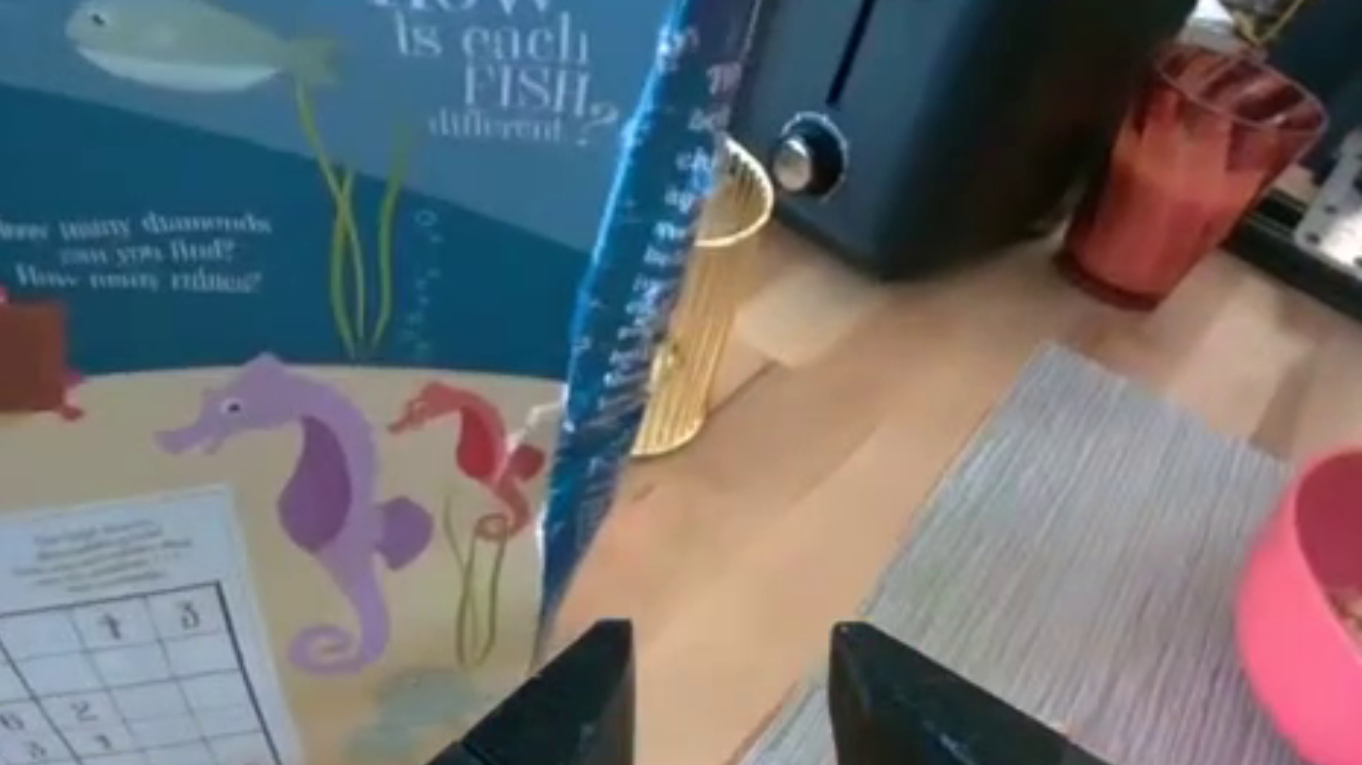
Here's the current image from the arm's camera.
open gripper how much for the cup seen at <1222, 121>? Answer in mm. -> Approximately 77 millimetres.
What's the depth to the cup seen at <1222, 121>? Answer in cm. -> Around 43.7 centimetres.
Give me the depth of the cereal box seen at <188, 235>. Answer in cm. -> It's about 13.0 centimetres away.
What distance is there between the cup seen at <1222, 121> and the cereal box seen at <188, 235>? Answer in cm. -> It's about 47.0 centimetres.
